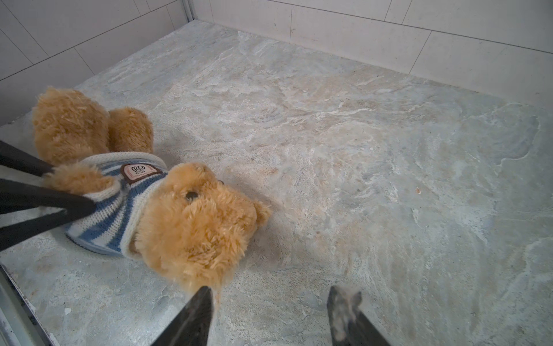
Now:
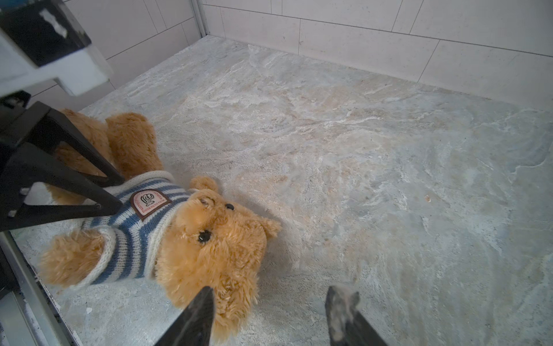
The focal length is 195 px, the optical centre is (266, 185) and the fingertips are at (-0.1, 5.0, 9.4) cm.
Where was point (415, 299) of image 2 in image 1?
[405, 290]
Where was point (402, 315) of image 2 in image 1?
[392, 306]
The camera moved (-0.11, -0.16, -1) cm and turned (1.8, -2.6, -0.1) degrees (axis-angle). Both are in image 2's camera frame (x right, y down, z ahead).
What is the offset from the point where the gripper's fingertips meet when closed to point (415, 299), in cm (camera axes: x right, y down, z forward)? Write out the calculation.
Match in image 1: (405, 290)
Lens distortion: small
With the camera's turn undone = (405, 290) rotated by (-1.8, 2.6, 0.1) degrees = (421, 302)
Parallax in x = 421 - 415 = 6 px, too small to triangulate
Depth ≈ 22.8 cm
Right of the camera ≈ 17.6 cm
Down from the camera ≈ 12.4 cm
Offset = (right, down, depth) - fingertips = (17.6, 12.4, 22.8) - (-0.1, 5.0, 9.4) = (17.7, 7.4, 13.4) cm
Between the fingers? no
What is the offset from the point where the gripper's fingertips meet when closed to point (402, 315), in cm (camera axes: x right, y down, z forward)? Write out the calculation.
Match in image 1: (392, 306)
Lens distortion: small
With the camera's turn undone = (392, 306) rotated by (-1.8, 2.6, 0.1) degrees = (408, 319)
Parallax in x = 408 - 402 = 6 px, too small to triangulate
Depth ≈ 22.1 cm
Right of the camera ≈ 15.5 cm
Down from the camera ≈ 13.7 cm
Offset = (right, down, depth) - fingertips = (15.5, 13.7, 22.1) - (-0.1, 5.0, 9.4) = (15.6, 8.7, 12.7) cm
Between the fingers? no
